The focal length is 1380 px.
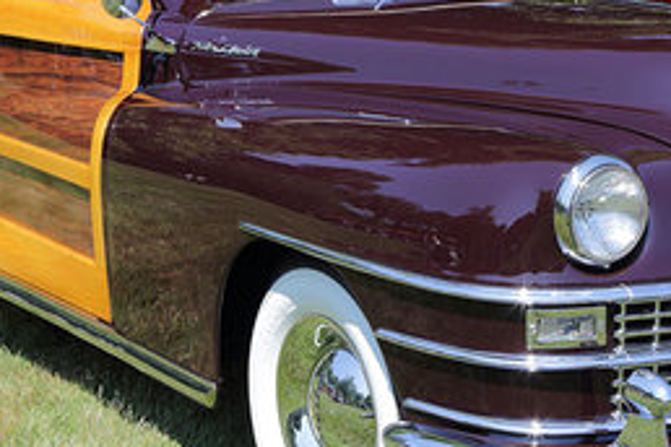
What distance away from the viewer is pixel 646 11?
11.8 ft

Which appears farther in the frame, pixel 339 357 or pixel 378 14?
pixel 378 14

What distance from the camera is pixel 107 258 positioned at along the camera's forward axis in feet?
12.6

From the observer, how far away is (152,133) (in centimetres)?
361

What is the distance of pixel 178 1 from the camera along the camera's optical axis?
3.89 meters

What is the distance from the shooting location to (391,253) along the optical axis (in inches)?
109

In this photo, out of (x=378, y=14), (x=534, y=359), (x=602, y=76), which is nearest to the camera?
(x=534, y=359)

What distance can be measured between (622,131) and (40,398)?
227 cm

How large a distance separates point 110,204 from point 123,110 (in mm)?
257

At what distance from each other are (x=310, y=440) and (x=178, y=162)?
754 mm

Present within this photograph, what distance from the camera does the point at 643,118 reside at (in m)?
2.97

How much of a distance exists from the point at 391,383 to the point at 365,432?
26 cm

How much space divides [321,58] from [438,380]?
111 cm

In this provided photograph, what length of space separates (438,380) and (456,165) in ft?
1.43

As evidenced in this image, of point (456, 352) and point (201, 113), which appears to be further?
point (201, 113)

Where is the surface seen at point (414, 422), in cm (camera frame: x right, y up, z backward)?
(16, -41, -282)

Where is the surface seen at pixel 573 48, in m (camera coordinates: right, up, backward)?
(0.56, 0.42, -3.24)

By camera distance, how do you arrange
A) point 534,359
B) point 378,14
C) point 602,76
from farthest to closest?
point 378,14 > point 602,76 > point 534,359

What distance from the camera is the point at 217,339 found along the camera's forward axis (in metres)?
3.40

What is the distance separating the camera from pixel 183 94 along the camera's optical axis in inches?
147

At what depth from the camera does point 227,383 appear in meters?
3.65

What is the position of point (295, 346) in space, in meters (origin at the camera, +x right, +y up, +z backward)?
(-0.09, -0.29, -3.28)

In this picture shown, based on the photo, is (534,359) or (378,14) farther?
(378,14)
